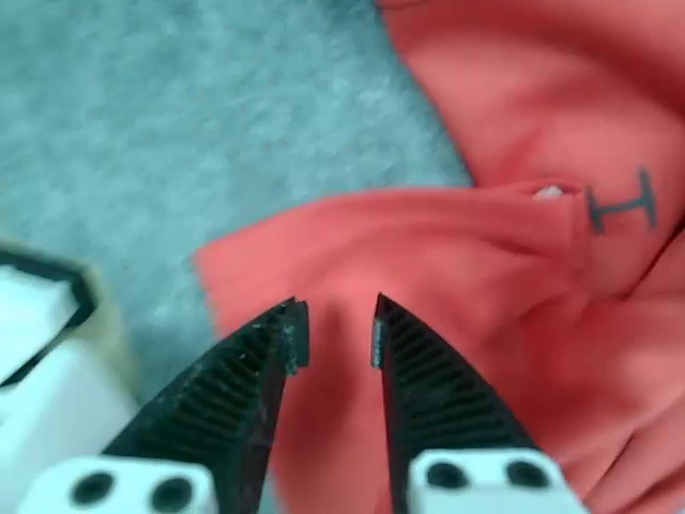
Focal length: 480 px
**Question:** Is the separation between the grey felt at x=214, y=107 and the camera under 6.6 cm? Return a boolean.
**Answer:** False

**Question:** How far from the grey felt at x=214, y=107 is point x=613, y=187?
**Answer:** 11.8 cm

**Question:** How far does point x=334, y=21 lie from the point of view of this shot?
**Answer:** 12.5 cm

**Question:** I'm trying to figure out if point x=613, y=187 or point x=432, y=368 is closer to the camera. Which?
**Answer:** Point x=432, y=368

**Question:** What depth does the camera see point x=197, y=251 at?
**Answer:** 14.6 cm

